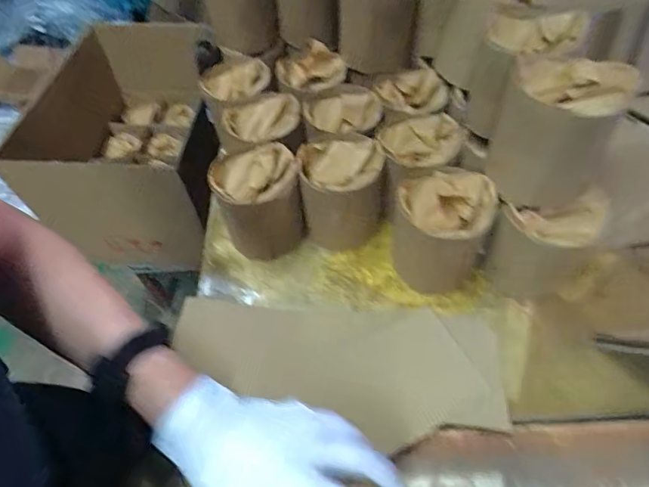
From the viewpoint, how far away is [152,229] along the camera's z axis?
3.224ft

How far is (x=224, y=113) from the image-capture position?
593mm

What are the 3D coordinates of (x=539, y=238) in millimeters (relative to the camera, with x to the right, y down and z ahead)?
(229, -5, 451)

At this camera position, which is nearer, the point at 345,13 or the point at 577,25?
the point at 577,25

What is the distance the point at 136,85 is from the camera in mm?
1284

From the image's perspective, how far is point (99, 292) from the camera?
0.339 meters

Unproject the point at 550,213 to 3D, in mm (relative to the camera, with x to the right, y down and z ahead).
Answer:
(247, -33, 463)

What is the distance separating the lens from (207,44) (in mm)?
706

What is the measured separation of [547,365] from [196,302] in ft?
1.354

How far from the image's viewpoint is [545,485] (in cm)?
40.0

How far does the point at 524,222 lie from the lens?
17.62 inches

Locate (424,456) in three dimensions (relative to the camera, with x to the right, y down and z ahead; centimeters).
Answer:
(10.0, 21.2, 42.2)

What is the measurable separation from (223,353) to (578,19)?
1.768 feet

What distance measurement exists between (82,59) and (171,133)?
0.322m

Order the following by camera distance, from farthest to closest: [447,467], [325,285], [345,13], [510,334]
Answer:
1. [345,13]
2. [325,285]
3. [510,334]
4. [447,467]

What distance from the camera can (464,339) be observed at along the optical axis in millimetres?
468

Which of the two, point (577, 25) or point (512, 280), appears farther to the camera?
point (512, 280)

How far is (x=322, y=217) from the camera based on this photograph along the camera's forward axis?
0.574m

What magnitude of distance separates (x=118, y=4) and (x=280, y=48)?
158.0 cm

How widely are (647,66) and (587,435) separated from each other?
22.89 inches

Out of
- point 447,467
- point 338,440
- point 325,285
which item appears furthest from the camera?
point 325,285

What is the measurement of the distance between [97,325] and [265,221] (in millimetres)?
273
